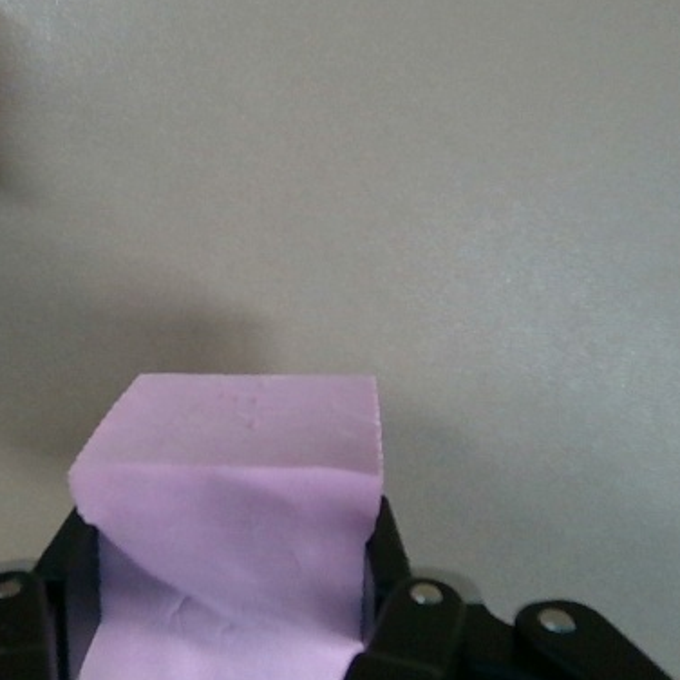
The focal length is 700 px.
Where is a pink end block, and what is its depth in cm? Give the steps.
Location: (226, 487)
Opposite edges: (102, 543), (364, 543)
Size in pixels = 364 − 102 = 262 px
Actual size ≈ 5.2 cm
Distance = focal length × actual size ÷ size in pixels = 700 × 5.2 ÷ 262 = 13.9 cm
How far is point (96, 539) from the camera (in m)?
0.143
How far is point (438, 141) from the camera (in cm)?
24.4
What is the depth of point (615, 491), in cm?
26.1
